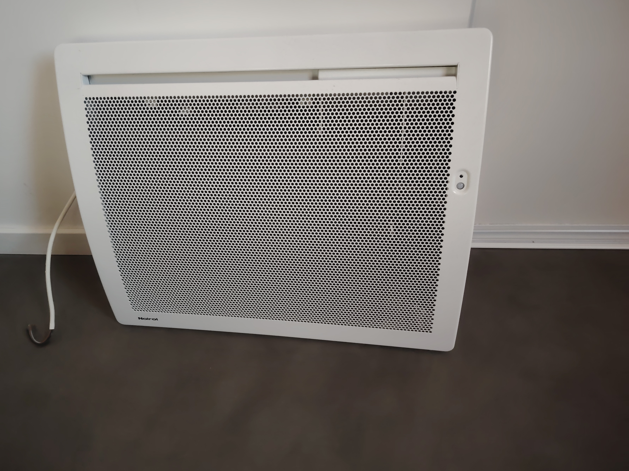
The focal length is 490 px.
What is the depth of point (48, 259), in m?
0.808
